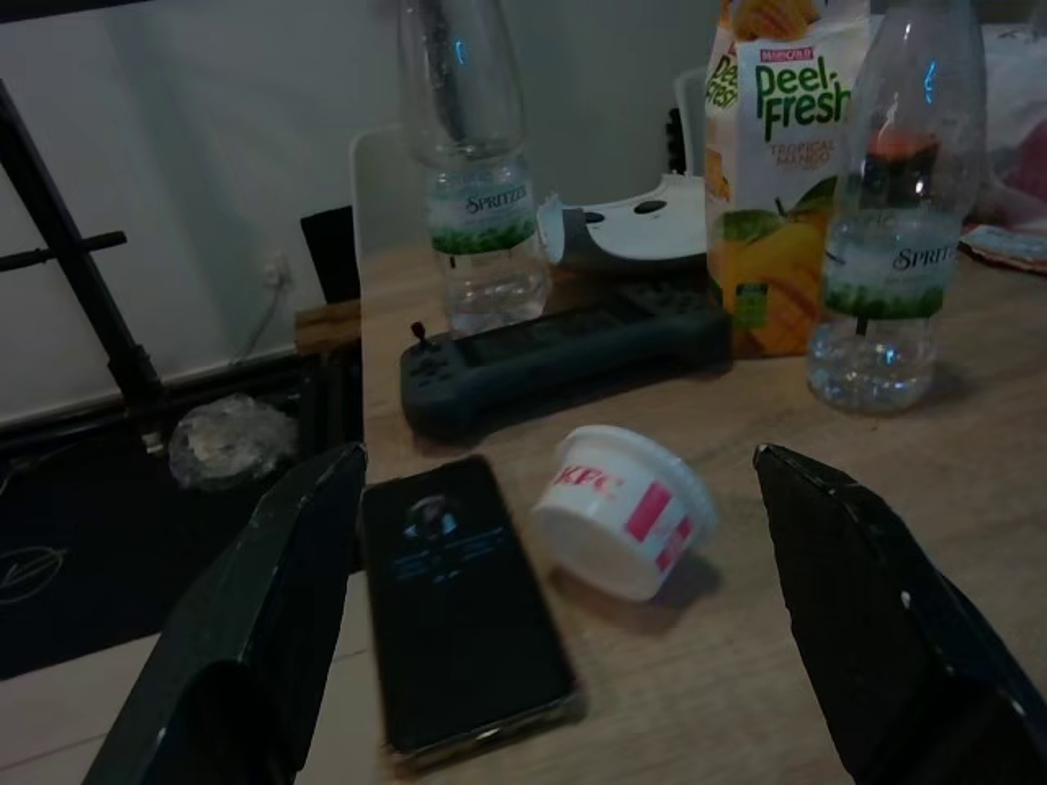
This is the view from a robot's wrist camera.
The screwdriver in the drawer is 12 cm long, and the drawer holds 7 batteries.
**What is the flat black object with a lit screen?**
Phone

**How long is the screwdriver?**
The screwdriver is 12 cm long.

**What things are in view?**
Phone, KFC cup, two bottles, juice carton, dark controller, white shell, table

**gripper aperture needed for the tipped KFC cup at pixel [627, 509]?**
Close to 60 millimetres.

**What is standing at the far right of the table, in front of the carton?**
A clear plastic bottle

